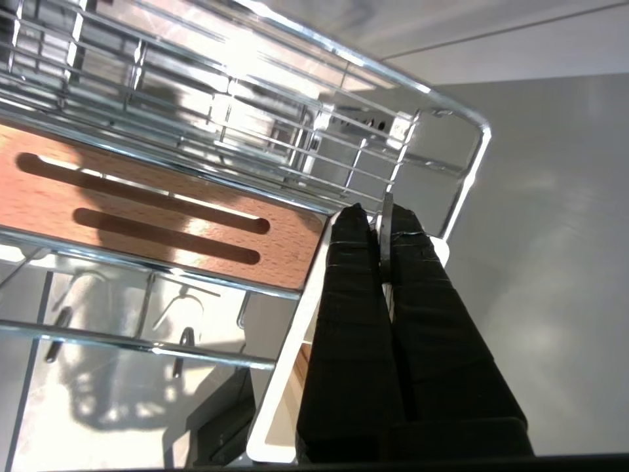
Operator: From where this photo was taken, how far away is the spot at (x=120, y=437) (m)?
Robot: 0.911 metres.
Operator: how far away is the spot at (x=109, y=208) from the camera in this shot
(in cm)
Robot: 20.2 centimetres.
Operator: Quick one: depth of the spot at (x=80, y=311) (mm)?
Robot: 808 millimetres.
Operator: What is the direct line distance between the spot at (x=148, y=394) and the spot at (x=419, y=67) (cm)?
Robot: 80.7 centimetres.
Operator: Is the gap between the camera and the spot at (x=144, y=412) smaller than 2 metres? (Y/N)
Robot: Y.
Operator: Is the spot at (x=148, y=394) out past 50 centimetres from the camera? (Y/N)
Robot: Y.
